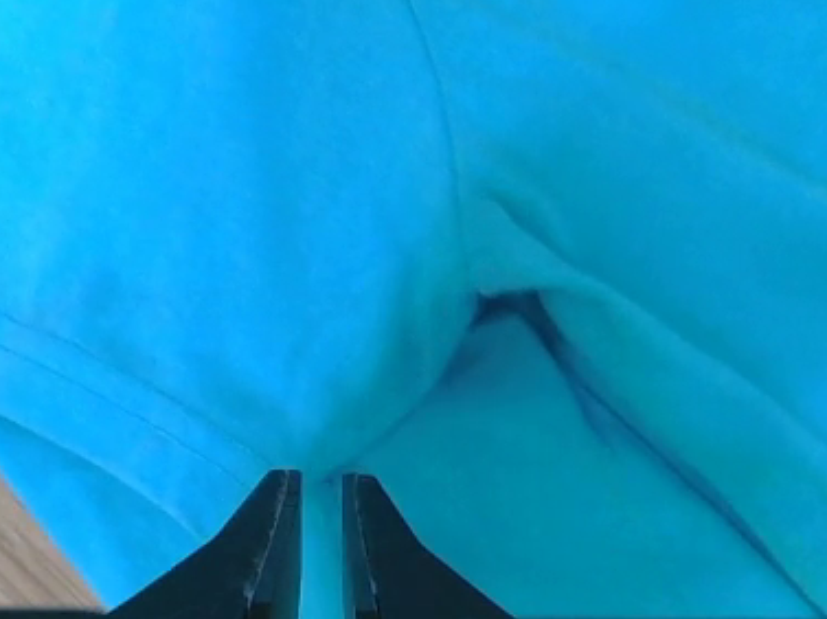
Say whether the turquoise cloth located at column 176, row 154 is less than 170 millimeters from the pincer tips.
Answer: Yes
